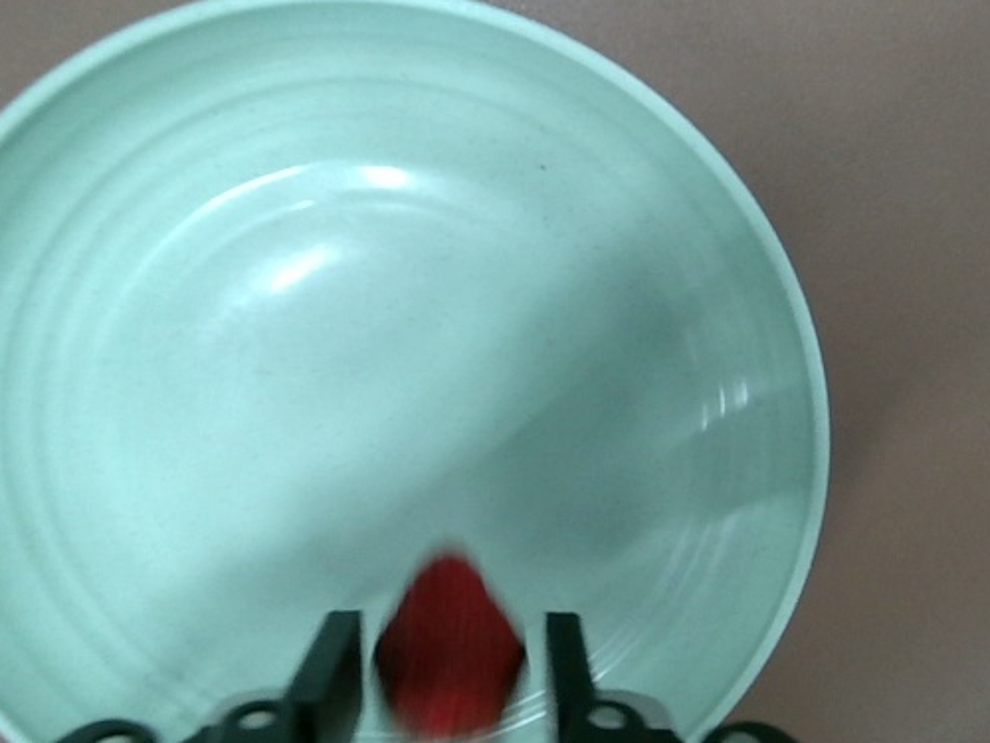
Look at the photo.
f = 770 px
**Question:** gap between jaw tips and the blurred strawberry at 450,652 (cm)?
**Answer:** 1.6

